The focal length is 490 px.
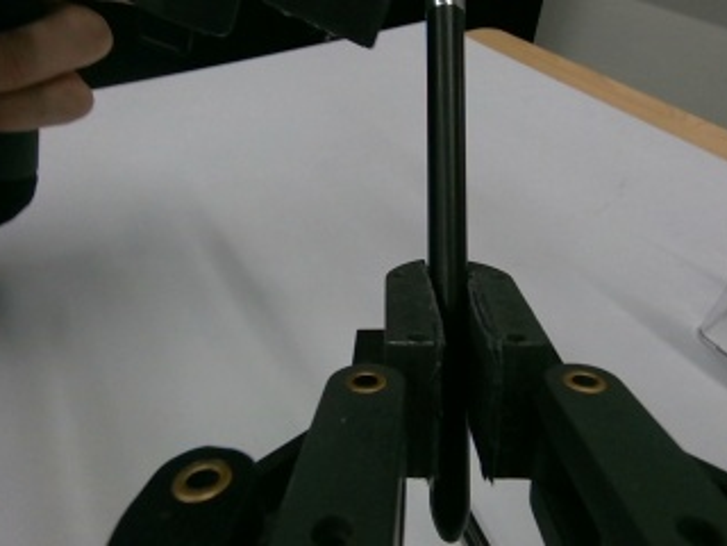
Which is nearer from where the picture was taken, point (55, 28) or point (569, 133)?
point (55, 28)

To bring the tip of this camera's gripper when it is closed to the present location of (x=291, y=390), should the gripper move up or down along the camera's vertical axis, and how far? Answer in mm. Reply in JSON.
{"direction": "down", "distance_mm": 45}

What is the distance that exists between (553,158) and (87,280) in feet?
1.056

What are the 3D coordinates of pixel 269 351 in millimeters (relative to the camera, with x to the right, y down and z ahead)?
(-45, 38, 244)

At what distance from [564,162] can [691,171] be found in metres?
0.094

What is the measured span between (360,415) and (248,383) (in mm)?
180

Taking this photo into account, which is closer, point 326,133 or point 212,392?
point 212,392

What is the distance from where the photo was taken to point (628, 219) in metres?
0.310

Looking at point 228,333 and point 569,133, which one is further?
point 569,133

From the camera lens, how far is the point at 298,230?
311 millimetres

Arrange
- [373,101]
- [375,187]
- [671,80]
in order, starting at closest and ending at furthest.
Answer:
[375,187], [373,101], [671,80]

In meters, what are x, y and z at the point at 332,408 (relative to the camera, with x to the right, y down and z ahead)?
(-0.004, 0.017, 0.063)

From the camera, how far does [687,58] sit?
4.152ft

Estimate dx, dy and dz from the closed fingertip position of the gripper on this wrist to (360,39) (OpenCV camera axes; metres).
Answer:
(-0.018, -0.082, 0.045)

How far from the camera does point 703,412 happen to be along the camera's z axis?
0.209 m

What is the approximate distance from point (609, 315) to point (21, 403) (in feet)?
0.934

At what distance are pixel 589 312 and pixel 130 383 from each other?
0.753 feet

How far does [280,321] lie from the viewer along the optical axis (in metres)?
0.257

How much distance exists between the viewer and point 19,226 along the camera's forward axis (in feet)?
1.043

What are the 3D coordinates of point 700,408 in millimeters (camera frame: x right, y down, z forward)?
(153, 61, 211)

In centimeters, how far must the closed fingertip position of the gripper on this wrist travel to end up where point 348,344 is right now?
13.8

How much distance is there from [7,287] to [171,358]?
11.3 centimetres

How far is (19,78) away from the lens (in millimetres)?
183

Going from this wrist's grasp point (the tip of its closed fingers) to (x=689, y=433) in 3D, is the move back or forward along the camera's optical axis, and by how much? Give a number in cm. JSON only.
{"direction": "forward", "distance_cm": 9.1}

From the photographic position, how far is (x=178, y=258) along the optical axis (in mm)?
295

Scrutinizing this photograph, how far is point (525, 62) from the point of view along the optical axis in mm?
544

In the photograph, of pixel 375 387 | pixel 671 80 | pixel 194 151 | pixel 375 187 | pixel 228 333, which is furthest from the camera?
pixel 671 80
